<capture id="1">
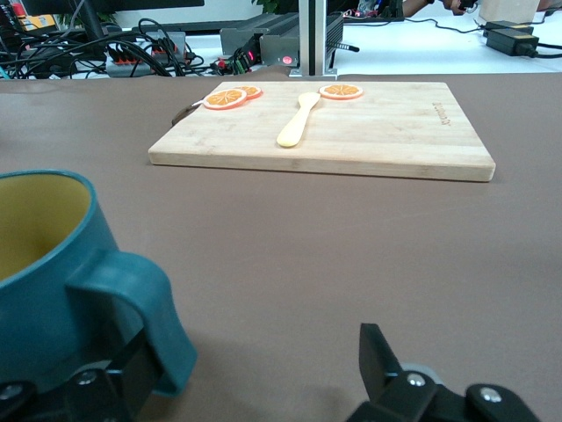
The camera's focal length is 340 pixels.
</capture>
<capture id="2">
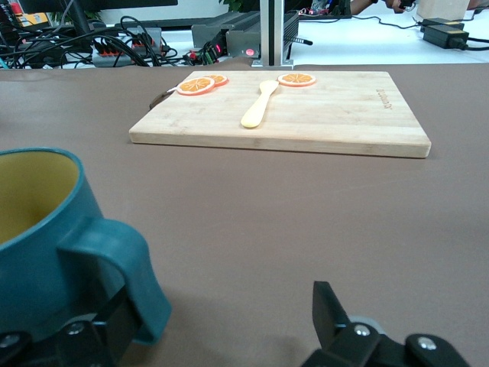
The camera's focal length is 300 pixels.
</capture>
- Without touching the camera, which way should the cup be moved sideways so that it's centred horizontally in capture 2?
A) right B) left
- A
